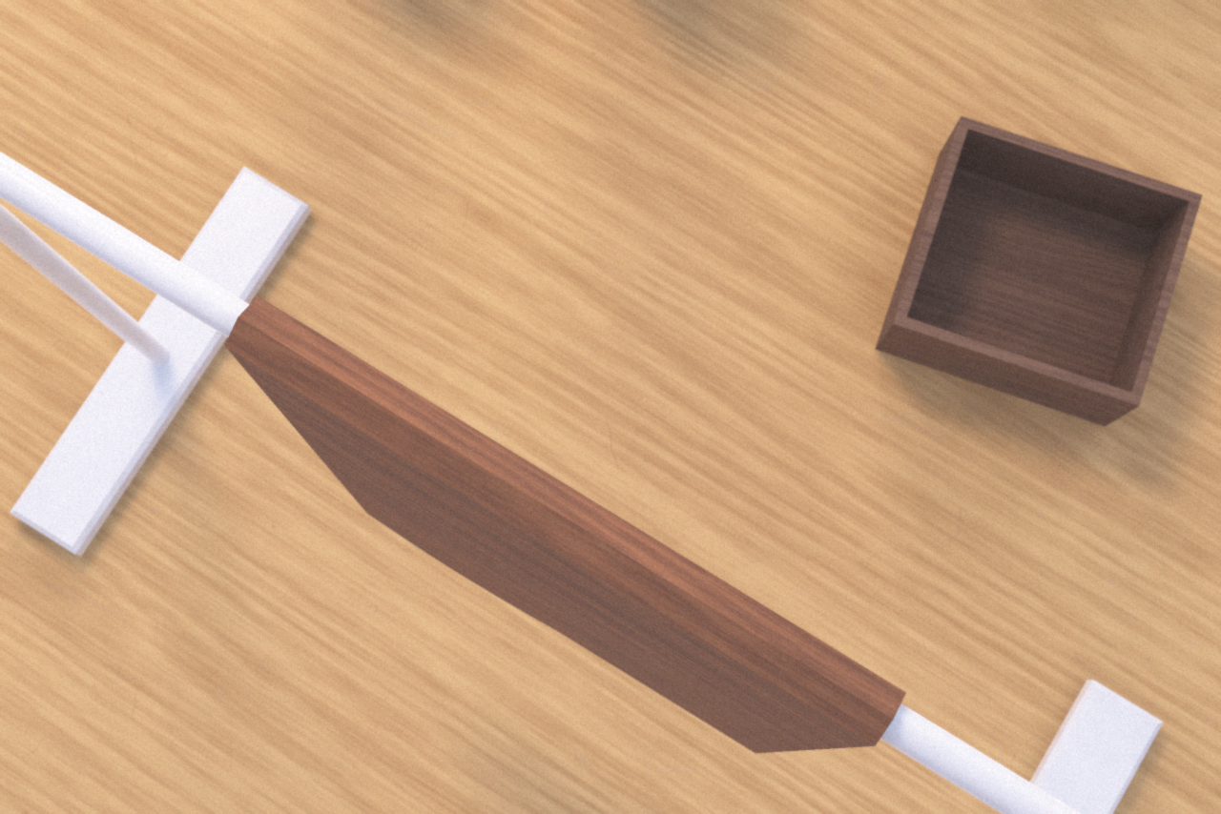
The tray at (x=1040, y=273) lies at roughly 0.712 m from the camera.
Pixel (x=961, y=241) lies at roughly 0.714 m from the camera.
Pixel (x=1051, y=215) lies at roughly 0.716 m from the camera.
